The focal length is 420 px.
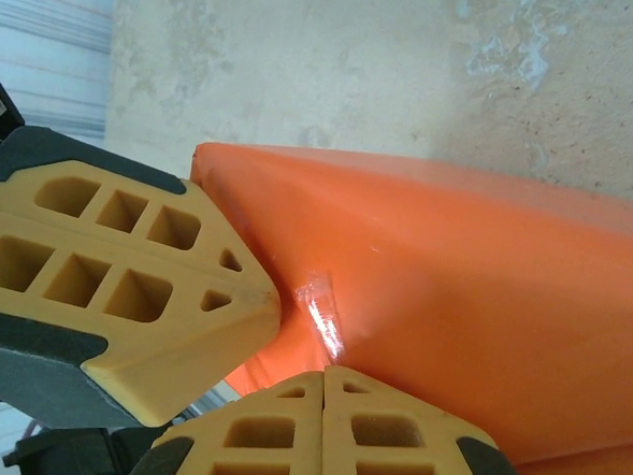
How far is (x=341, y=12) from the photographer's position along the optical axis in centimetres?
28.3

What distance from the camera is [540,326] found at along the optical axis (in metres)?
0.060

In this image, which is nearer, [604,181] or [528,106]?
[604,181]

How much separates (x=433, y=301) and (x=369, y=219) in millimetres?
19

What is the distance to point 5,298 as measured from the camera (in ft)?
0.251

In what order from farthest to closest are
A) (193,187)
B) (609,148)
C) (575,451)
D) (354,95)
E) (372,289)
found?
1. (354,95)
2. (609,148)
3. (193,187)
4. (372,289)
5. (575,451)

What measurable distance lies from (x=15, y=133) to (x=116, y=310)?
0.050 meters

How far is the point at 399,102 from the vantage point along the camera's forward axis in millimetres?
255

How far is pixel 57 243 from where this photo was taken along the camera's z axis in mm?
86

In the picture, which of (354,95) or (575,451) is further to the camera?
(354,95)

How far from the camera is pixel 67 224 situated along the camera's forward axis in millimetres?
89

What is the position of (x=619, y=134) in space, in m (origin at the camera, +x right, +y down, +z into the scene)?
(0.131, -0.044, 0.179)

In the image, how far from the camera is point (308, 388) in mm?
81

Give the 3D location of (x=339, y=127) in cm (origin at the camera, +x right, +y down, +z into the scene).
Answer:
(1.5, -7.5, 28.9)

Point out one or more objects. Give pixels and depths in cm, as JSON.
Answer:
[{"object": "paper", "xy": [488, 314], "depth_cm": 6.5}, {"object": "tape strip", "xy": [321, 320], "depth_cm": 9.1}]

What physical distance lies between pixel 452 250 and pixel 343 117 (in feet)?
0.762

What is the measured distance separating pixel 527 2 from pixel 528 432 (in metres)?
0.212

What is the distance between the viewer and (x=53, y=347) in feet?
0.239
